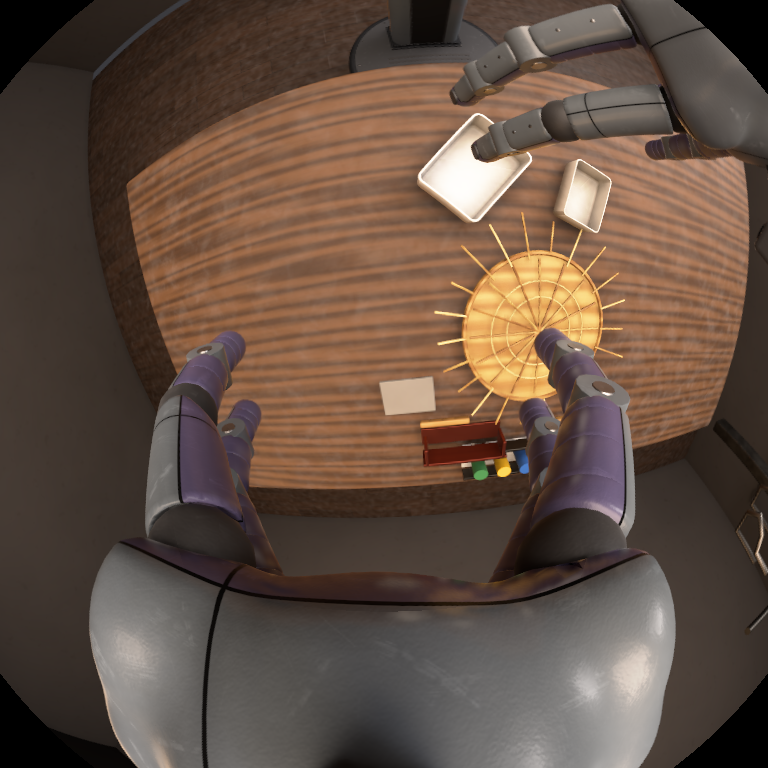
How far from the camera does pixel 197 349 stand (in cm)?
11.7

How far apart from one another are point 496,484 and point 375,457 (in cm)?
141.3

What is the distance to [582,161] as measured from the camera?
336 mm

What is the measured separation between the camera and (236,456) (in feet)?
0.39

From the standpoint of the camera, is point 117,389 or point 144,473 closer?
point 117,389

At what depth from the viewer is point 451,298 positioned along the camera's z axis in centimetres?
54.9

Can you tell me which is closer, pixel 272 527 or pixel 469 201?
pixel 469 201

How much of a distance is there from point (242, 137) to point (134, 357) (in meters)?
1.94

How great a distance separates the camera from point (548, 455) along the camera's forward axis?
0.372ft

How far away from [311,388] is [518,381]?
19.00 inches

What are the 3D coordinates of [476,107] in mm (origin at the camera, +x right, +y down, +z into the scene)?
(175, -524, 350)

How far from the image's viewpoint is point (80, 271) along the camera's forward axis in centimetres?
104.3

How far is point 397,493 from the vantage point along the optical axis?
191.7 cm

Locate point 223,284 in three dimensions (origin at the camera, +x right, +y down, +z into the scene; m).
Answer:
(-0.364, -0.226, 0.562)

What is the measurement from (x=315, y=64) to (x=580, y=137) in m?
1.56

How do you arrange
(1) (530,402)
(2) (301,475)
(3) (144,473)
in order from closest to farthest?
(1) (530,402) → (2) (301,475) → (3) (144,473)

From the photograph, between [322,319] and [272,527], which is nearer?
[322,319]

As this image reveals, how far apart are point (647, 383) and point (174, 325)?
132.0cm

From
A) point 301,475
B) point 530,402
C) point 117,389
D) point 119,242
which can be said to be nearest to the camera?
point 530,402

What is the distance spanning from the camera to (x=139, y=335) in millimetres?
1465

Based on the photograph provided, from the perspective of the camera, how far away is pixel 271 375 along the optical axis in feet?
2.19

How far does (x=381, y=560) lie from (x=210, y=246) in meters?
1.98

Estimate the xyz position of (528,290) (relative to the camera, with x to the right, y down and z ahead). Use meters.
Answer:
(0.289, -0.187, 0.510)
